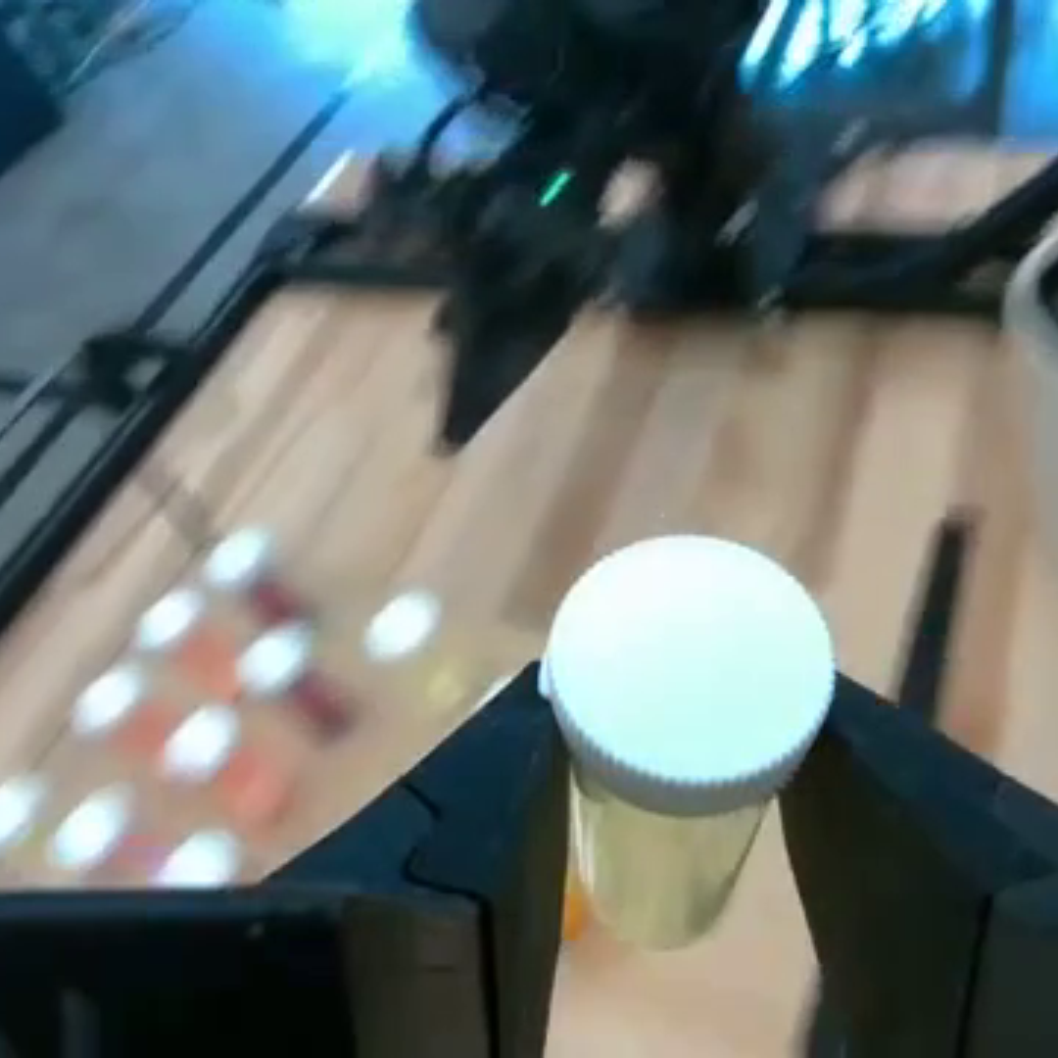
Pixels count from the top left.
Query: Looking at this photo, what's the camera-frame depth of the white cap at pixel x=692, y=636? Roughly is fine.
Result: 9 cm.
